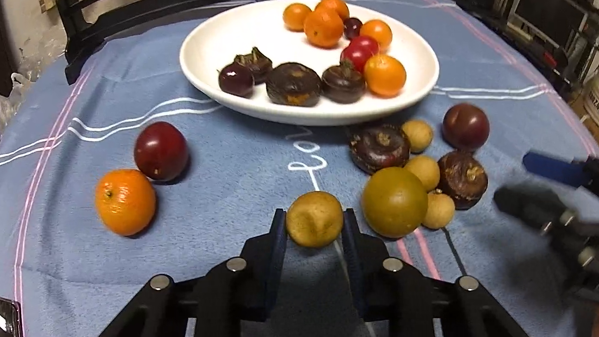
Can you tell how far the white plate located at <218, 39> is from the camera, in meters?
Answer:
Looking through the camera, the white plate located at <218, 39> is about 0.25 m away.
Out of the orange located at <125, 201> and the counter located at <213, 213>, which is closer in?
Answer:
Of the orange located at <125, 201> and the counter located at <213, 213>, the one in front from the camera's view is the orange.
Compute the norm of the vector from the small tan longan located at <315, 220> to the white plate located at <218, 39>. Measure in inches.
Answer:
The 3D distance between the small tan longan located at <315, 220> and the white plate located at <218, 39> comes to 9 in.
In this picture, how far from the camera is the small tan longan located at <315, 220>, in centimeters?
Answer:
The range from the camera to the small tan longan located at <315, 220> is 11 cm.
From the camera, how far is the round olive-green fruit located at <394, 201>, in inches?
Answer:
Seen from the camera, the round olive-green fruit located at <394, 201> lies at a depth of 5 in.
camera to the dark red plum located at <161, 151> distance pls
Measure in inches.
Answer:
Measured from the camera, the dark red plum located at <161, 151> is 5 in away.
